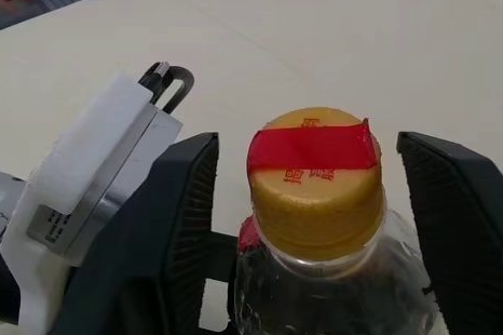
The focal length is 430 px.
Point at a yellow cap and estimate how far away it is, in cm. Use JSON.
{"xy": [320, 215], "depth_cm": 8.0}
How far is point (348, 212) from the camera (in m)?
0.080
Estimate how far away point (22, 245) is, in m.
0.118
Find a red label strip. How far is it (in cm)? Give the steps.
Location: (320, 147)
Opposite edges: (248, 155), (373, 143)
Apparent span = sqrt((373 - 248)**2 + (155 - 143)**2) = 126 px
Physical span ~ 2.6 cm
Depth = focal length * physical span / apparent span = 430 * 2.6 / 126 = 8.9 cm
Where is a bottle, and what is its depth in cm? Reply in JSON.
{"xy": [331, 282], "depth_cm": 9.5}
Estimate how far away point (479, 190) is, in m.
0.070
